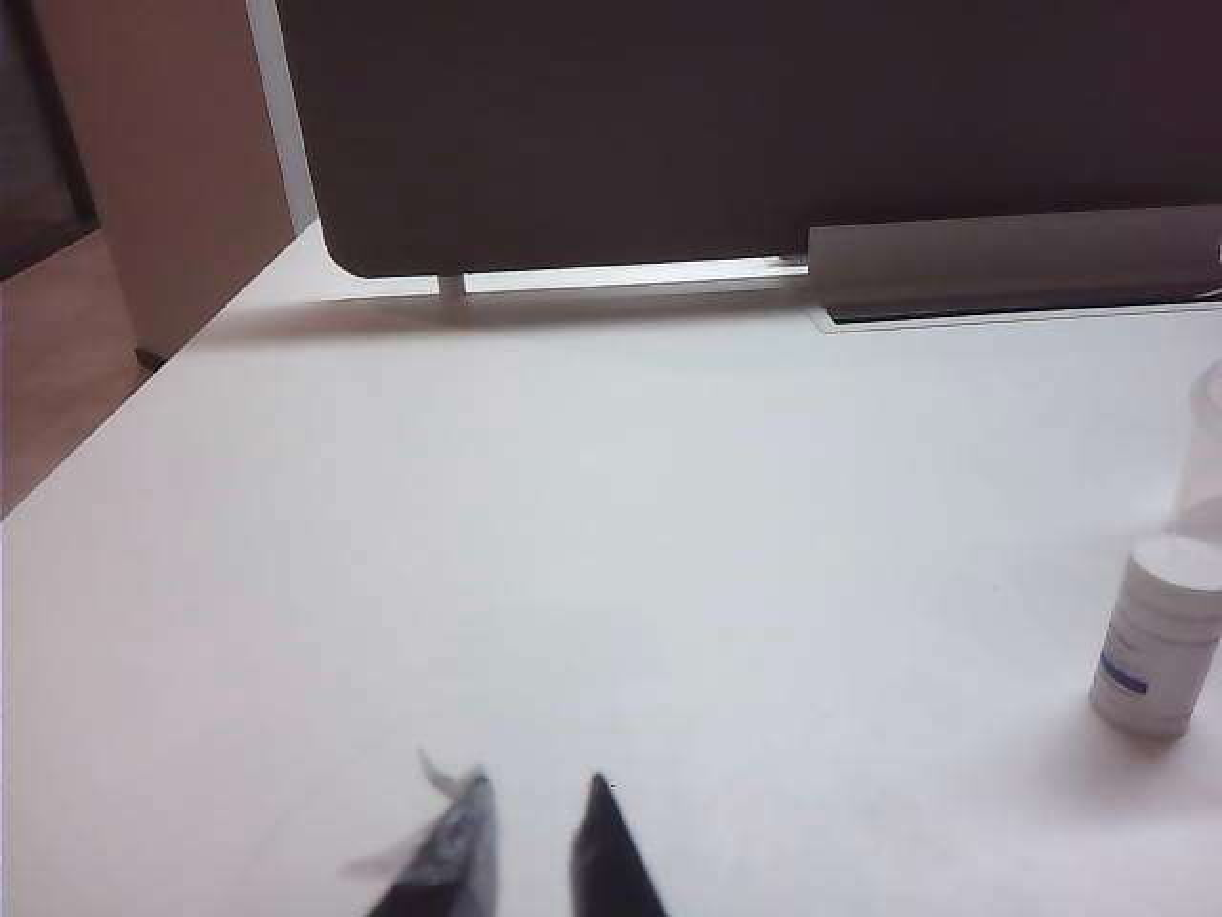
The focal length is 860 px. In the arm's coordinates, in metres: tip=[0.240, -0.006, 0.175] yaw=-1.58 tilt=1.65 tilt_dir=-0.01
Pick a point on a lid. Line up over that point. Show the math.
Lid: at (1173, 574)
Where the gripper would land: below the image
Offset right in the image ≈ 0.180 m
Offset up in the image ≈ 0.169 m
Image right, in the arm's axes = (cos(yaw), sin(yaw)) = (cos(-1.58), sin(-1.58)) = (-0.009, -1.000)
Image up, in the arm's axes = (-sin(yaw), cos(yaw)) = (1.000, -0.009)
Move = offset right × image right + offset up × image up = 0.180 × (-0.009, -1.000) + 0.169 × (1.000, -0.009) = (0.167, -0.182) m
New position = tip + move = (0.240, -0.006) + (0.167, -0.182) = (0.407, -0.188) m
Length of the move = √(0.167² + (-0.182)²) = 0.247 m
Lined up before moving (within 0.02 m)? 0.247 ≥ 0.02, so no
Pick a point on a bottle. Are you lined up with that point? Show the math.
Bottle: at (1165, 629)
Where the gripper would land: below the image
Offset right in the image ≈ 0.180 m
Offset up in the image ≈ 0.164 m
Image right, in the arm's axes = (cos(yaw), sin(yaw)) = (cos(-1.58), sin(-1.58)) = (-0.009, -1.000)
Image up, in the arm's axes = (-sin(yaw), cos(yaw)) = (1.000, -0.009)
Move = offset right × image right + offset up × image up = 0.180 × (-0.009, -1.000) + 0.164 × (1.000, -0.009) = (0.162, -0.181) m
New position = tip + move = (0.240, -0.006) + (0.162, -0.181) = (0.402, -0.187) m
Length of the move = √(0.162² + (-0.181)²) = 0.243 m
Lined up (within 0.02 m)? 0.243 ≥ 0.02, so no
